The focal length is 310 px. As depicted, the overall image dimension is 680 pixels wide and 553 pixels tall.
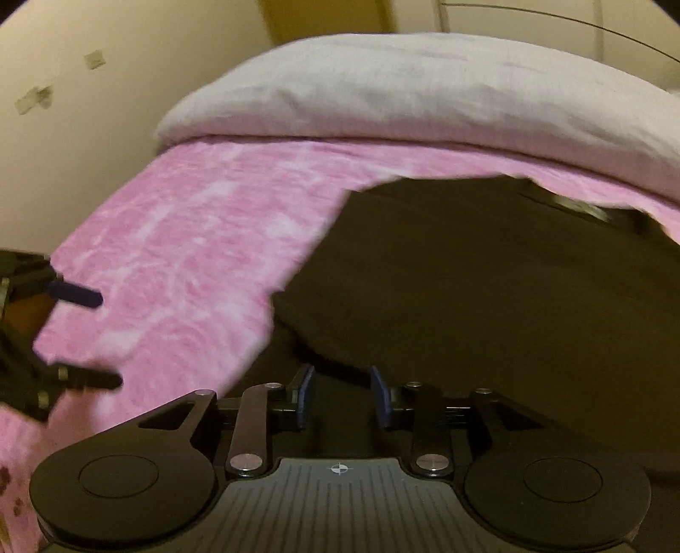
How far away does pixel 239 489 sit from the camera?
50 mm

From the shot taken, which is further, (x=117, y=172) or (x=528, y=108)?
(x=117, y=172)

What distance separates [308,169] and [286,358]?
28.2cm

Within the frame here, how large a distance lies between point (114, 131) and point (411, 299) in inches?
56.49

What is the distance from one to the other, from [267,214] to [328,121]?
0.191 meters

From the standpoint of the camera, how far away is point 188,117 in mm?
558

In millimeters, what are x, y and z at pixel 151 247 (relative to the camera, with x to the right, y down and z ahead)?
(-240, -68, 355)

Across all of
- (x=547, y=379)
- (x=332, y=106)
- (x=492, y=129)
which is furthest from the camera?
(x=332, y=106)

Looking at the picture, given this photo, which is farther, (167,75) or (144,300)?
(167,75)

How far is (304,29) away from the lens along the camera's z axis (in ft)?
4.041

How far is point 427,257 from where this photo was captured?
0.239m

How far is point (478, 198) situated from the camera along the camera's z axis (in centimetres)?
26.8

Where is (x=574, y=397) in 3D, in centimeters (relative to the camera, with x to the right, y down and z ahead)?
(14.3, 5.9, 14.2)

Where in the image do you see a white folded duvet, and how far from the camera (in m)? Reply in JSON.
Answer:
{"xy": [404, 93], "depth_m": 0.334}

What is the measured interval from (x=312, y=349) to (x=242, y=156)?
403 mm

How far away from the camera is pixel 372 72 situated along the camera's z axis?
0.345 metres

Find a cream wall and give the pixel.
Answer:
(84, 106)

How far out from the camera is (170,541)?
0.034 m

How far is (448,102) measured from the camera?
311mm
